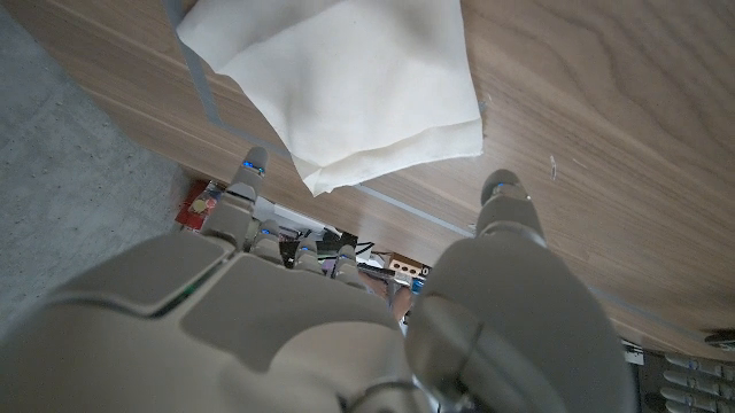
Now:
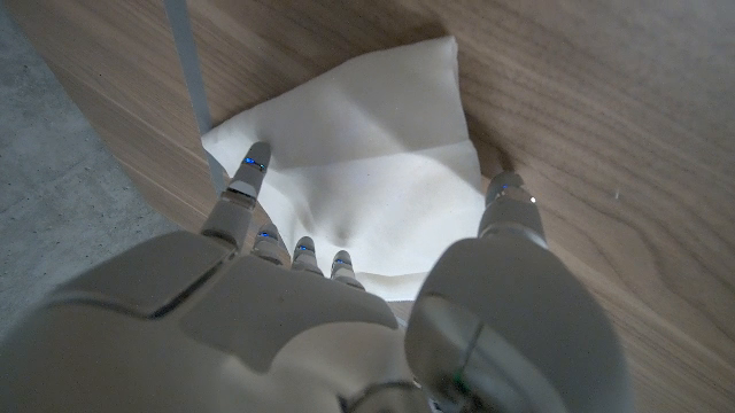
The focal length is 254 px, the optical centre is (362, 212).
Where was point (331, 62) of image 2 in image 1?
out of view
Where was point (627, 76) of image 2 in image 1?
out of view
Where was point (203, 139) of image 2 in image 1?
[179, 30]
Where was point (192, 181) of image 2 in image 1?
[174, 95]
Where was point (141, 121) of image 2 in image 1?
[102, 26]
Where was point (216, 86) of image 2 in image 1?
out of view
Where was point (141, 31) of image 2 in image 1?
out of view
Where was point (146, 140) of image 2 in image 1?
[113, 53]
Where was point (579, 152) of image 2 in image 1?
out of view
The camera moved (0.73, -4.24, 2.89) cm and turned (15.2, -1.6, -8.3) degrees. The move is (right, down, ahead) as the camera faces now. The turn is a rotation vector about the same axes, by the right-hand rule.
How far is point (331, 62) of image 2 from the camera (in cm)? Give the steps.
Same point in image 1: out of view, so can't triangulate
Estimated depth ≈ 13.6 cm
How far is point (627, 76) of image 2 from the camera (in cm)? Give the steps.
Same point in image 1: out of view, so can't triangulate
Estimated depth ≈ 9.2 cm
